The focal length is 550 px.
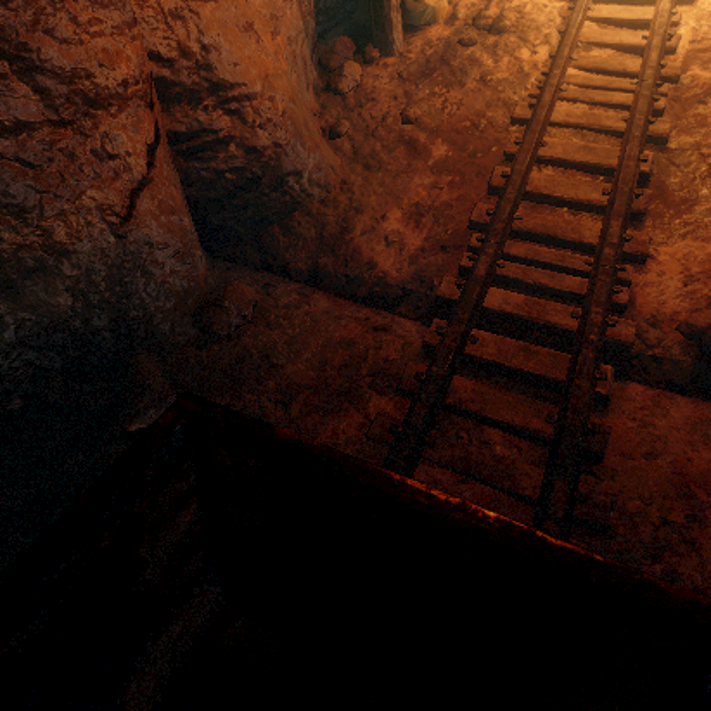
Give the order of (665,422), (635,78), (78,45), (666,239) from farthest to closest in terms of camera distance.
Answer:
1. (635,78)
2. (666,239)
3. (665,422)
4. (78,45)

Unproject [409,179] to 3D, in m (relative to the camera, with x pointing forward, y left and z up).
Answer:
(4.44, -0.44, 1.48)

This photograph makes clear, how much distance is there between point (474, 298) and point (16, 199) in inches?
105

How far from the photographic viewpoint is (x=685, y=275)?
3.64 metres

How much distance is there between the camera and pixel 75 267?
3037 mm

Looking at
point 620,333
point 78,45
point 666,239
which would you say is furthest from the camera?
point 666,239

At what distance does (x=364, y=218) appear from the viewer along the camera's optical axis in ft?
14.0

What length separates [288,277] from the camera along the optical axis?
4271 mm

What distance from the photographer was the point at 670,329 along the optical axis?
139 inches

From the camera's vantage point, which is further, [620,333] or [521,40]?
[521,40]

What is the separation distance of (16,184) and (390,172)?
9.25 feet

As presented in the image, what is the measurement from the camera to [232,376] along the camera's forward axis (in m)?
3.32

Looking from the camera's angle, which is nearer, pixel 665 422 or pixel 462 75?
pixel 665 422

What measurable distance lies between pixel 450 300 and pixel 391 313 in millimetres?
538

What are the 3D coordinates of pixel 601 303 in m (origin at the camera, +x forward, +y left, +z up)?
(3.37, -1.46, 0.33)

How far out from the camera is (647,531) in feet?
8.73

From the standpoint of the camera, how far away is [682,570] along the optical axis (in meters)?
2.51

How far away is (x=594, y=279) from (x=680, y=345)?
0.62 m

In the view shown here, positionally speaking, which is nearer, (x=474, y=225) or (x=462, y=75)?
(x=474, y=225)

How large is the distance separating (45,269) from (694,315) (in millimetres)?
3774

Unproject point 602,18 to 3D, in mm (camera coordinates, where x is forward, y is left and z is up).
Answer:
(5009, -2349, 3224)

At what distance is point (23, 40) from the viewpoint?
7.97ft

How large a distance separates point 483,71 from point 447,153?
1.06 meters
